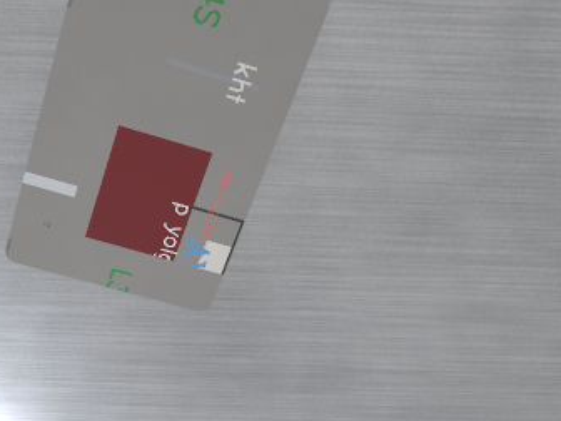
Could you estimate how far the card @ (159, 116) is from the camera, in cm? A rough figure will do.
Answer:
About 18 cm.
Where along the depth axis is the spot at (311, 393), counting from the camera, in cm? A rough figure will do.
Answer:
About 23 cm.
How far does the spot at (308, 253) lie from the point of view of this shot, in cm? A rough figure will do.
Answer:
About 21 cm.
Checking: how far is the spot at (551, 189) from my camera right now, in cm? A rough figure will do.
Answer:
About 20 cm.
Please verify whether the lens is less than 9 cm from the spot at (313, 106).
Answer:
No.
Length of the straight line joining the spot at (313, 106) and the card @ (159, 116), in cm? A rough figure will do.
Answer:
About 4 cm.
